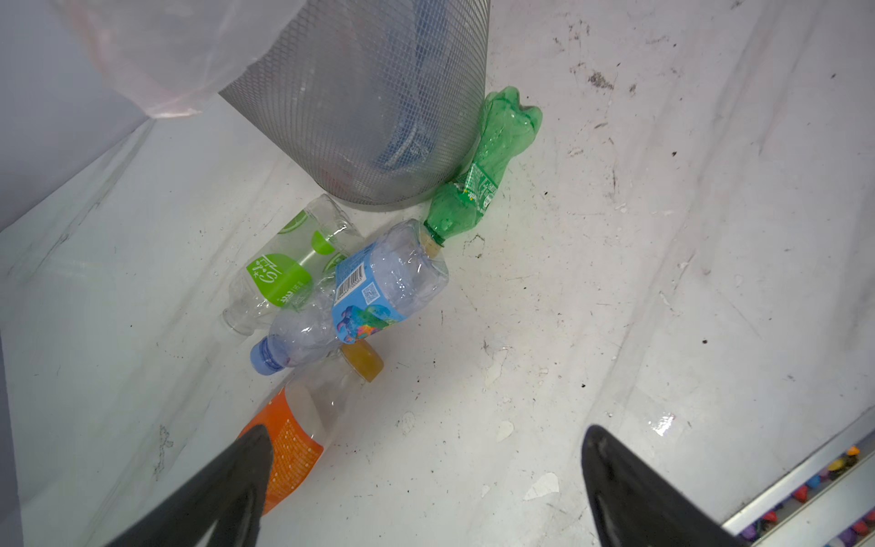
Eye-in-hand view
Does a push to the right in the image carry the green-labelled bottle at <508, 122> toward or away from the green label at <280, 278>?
away from
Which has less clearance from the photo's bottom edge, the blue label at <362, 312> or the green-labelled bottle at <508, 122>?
the blue label
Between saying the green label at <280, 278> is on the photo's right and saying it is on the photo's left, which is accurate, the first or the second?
the second
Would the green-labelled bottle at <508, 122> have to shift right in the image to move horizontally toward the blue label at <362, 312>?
no
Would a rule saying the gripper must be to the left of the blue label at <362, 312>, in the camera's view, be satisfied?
no
